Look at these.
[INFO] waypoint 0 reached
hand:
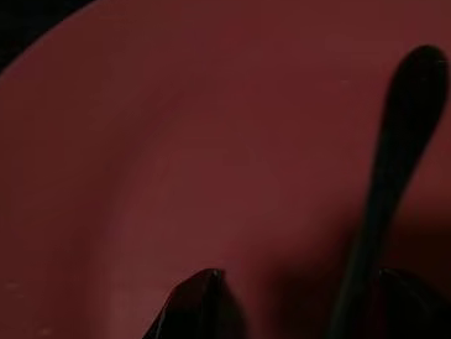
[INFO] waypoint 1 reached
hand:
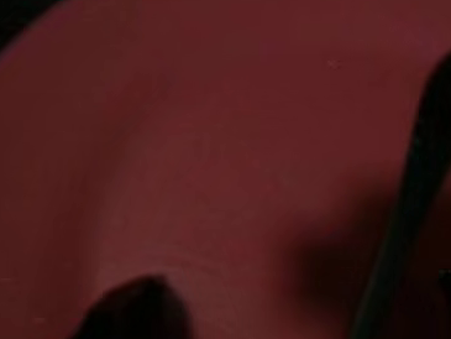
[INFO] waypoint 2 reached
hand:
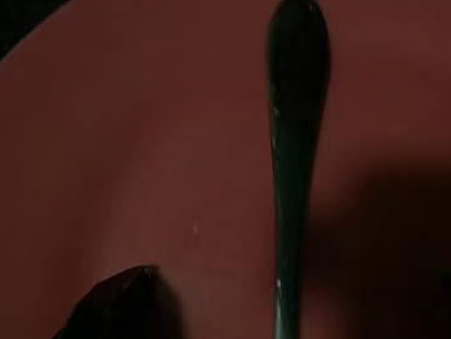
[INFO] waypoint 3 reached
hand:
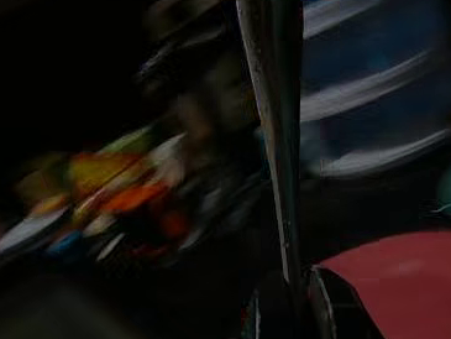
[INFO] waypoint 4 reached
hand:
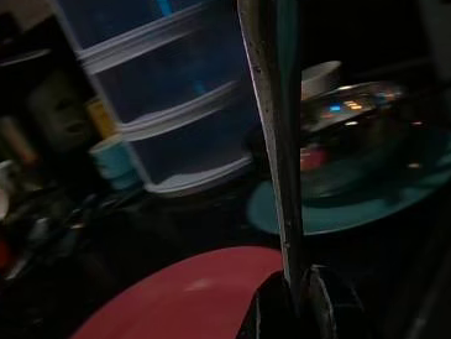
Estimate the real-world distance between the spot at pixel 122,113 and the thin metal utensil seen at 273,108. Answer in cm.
62.2 centimetres

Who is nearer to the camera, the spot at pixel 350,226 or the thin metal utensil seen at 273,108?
the thin metal utensil seen at 273,108

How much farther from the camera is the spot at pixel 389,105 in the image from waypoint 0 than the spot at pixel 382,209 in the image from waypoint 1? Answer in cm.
2.5 centimetres

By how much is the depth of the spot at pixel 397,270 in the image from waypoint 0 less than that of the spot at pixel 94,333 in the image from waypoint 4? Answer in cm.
31.9 centimetres

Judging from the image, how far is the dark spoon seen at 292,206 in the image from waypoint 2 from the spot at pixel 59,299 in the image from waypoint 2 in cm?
5.5 centimetres

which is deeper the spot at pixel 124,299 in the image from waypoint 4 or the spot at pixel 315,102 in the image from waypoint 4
the spot at pixel 315,102 in the image from waypoint 4

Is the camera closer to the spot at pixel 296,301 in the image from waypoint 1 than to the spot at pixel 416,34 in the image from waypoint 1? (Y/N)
Y

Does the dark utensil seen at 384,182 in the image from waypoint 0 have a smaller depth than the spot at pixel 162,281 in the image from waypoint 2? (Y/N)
N

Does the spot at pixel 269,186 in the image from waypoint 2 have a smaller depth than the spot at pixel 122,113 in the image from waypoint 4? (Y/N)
Y

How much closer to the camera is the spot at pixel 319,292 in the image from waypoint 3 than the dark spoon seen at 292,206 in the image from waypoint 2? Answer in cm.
2.3 centimetres

